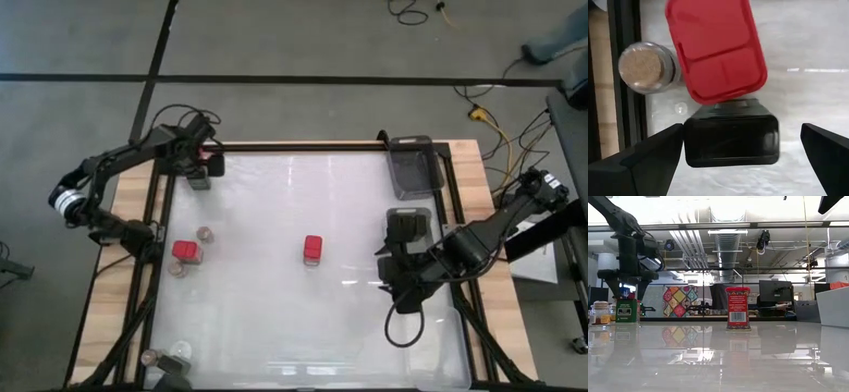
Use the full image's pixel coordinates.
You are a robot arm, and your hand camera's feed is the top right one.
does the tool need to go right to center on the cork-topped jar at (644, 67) no
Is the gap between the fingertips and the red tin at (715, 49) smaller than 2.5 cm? no
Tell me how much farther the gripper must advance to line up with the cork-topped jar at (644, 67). around 3.2 cm
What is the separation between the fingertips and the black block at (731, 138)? around 1.1 cm
